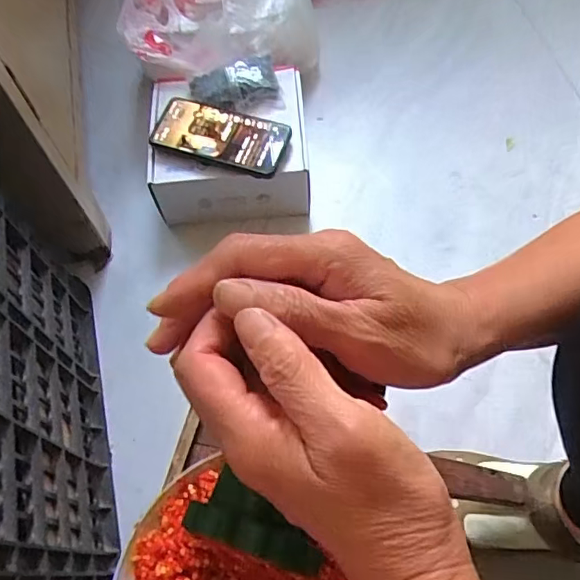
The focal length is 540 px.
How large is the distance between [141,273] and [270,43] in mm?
386

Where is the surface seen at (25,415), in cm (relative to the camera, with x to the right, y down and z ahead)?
(-21.9, 10.4, 45.3)

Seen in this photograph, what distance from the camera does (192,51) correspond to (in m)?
0.82

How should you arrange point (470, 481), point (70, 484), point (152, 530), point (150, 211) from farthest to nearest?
point (150, 211)
point (70, 484)
point (470, 481)
point (152, 530)

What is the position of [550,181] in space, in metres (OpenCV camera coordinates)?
(0.371, -0.155, 0.775)

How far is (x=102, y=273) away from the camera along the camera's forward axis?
2.376ft

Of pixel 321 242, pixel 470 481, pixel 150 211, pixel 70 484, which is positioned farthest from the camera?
pixel 150 211

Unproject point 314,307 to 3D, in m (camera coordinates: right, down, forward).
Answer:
(0.010, 0.007, 0.228)

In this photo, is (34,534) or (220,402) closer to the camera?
(220,402)

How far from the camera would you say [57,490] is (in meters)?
0.48

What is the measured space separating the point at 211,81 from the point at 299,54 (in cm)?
17.6

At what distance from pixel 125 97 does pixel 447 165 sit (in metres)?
0.50

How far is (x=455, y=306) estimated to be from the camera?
261 mm

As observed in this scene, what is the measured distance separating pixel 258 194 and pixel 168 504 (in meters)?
0.43

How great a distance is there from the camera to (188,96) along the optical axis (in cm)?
71.9

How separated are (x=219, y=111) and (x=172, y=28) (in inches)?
8.10

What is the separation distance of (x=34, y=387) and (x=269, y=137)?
1.274ft

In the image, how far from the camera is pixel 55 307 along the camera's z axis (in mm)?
595

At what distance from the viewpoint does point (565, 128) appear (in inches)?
33.90

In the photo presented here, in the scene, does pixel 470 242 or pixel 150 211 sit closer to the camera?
pixel 470 242

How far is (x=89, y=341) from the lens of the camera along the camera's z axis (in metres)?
0.66

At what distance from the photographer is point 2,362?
434 millimetres

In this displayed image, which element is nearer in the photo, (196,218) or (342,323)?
(342,323)
